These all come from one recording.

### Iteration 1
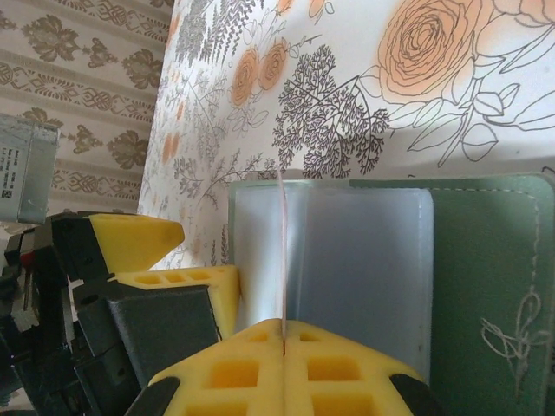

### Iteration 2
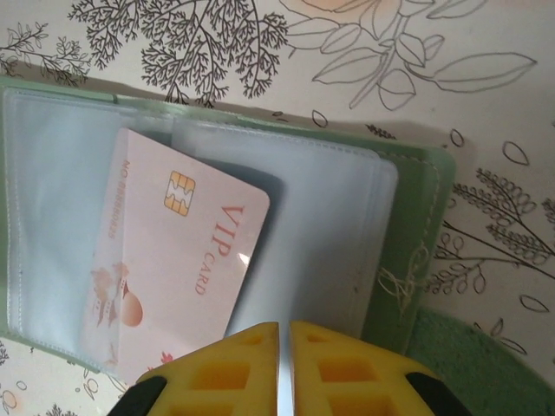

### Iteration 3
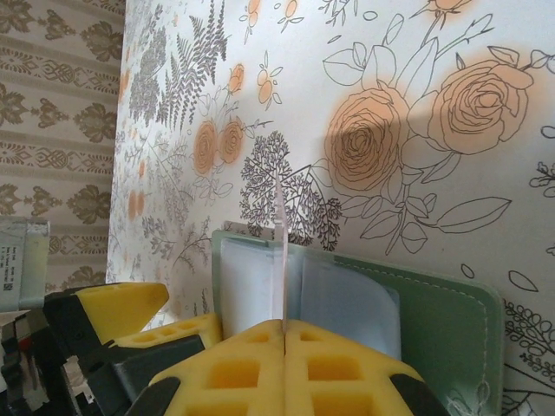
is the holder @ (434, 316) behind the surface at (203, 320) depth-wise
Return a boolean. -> false
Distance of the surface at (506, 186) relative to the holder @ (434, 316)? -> 4.2 cm
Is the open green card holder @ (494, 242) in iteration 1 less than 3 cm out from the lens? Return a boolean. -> false
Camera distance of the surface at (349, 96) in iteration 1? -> 13.3 cm
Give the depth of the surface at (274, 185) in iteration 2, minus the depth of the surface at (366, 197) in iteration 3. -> -3.1 cm
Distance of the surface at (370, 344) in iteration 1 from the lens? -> 9.0 cm
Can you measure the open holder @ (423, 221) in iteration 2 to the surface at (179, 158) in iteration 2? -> 6.9 cm
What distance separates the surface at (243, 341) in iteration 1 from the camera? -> 7.7 cm
